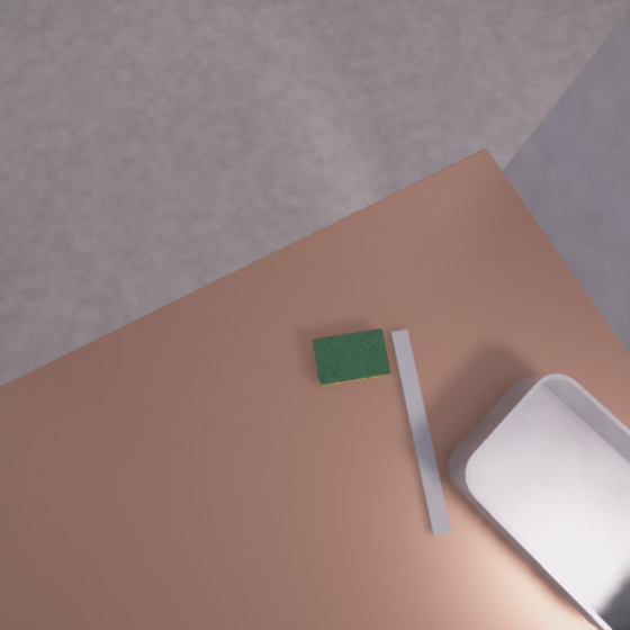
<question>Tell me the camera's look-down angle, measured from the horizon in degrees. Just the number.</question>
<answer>77</answer>
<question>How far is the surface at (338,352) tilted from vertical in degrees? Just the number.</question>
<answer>90</answer>
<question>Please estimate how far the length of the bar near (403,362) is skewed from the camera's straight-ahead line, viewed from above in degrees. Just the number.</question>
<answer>11</answer>
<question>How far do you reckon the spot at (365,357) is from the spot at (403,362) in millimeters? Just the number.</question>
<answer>60</answer>
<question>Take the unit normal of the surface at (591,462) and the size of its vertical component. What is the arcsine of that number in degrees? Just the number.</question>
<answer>90</answer>
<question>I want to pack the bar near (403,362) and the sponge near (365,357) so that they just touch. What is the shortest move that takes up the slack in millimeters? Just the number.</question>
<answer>15</answer>
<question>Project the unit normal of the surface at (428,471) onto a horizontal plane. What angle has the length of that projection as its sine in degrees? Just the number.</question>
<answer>1</answer>
